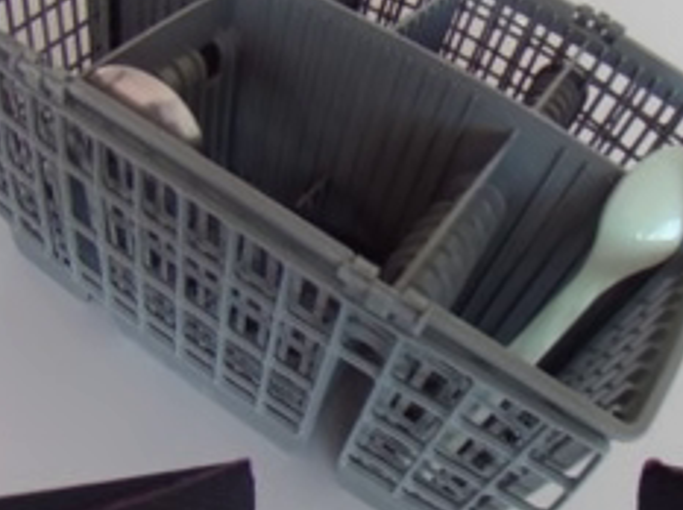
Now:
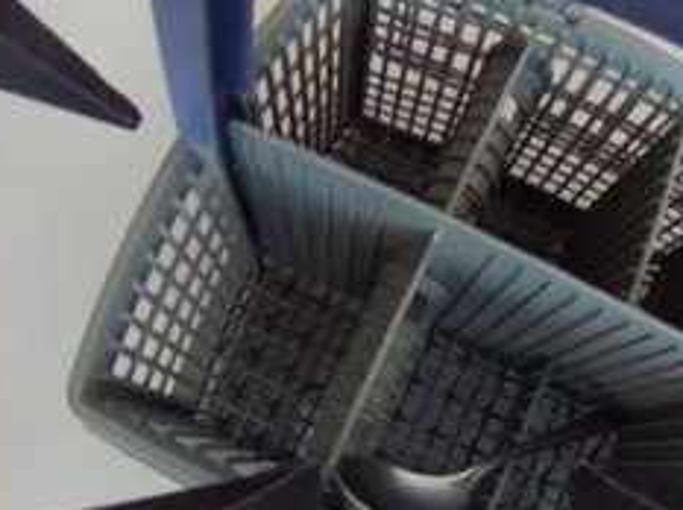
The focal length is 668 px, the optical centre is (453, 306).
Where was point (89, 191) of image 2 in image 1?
out of view
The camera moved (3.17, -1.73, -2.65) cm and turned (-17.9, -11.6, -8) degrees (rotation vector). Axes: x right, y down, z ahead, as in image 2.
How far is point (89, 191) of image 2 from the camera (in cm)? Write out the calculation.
In image 1: out of view, so can't triangulate
Depth ≈ 25.0 cm
